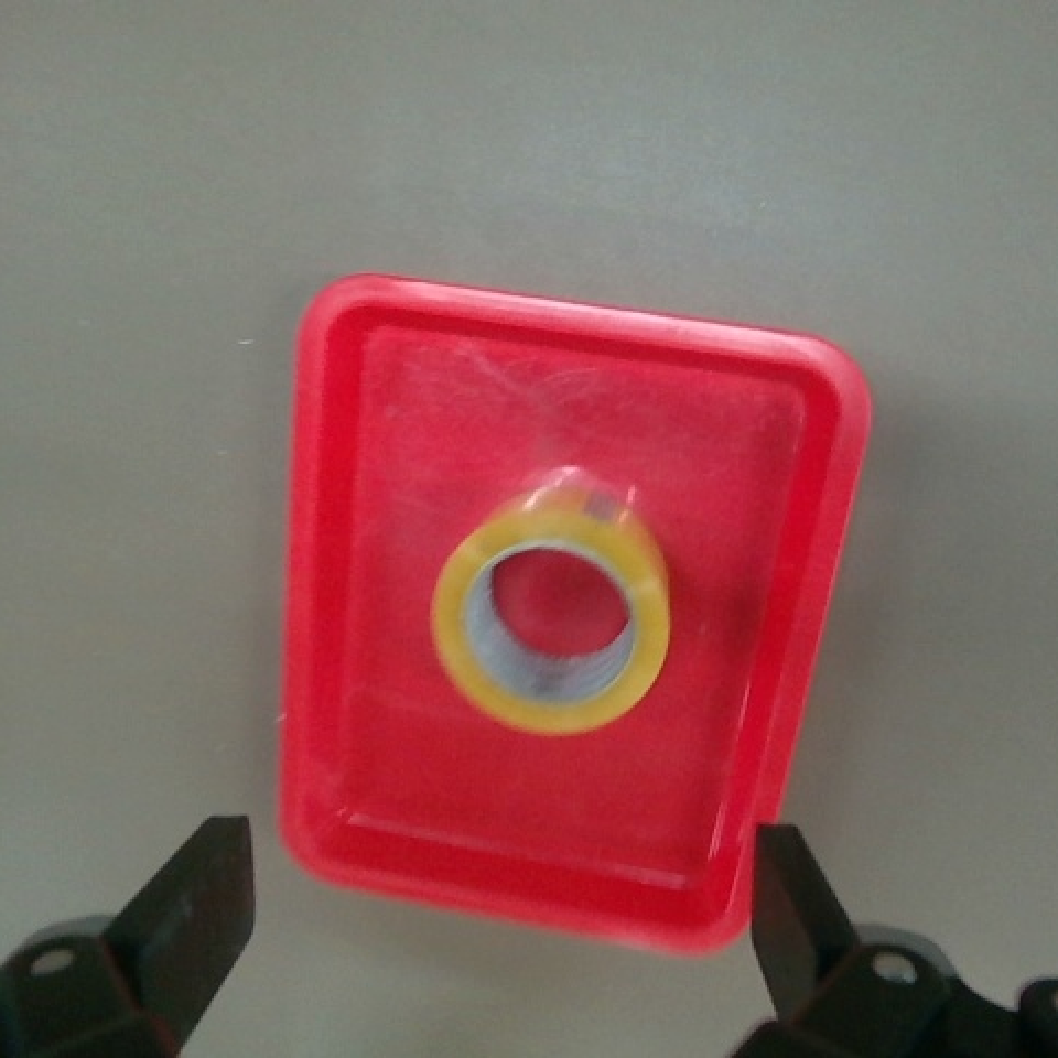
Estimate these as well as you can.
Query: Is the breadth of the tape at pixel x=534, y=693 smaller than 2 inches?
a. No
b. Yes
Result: a
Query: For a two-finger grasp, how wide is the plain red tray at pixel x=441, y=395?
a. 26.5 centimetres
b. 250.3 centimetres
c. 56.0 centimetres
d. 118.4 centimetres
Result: a
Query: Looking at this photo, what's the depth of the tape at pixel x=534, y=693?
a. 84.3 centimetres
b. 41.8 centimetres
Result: b
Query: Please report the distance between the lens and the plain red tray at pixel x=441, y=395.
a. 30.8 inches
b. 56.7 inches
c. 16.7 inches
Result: c
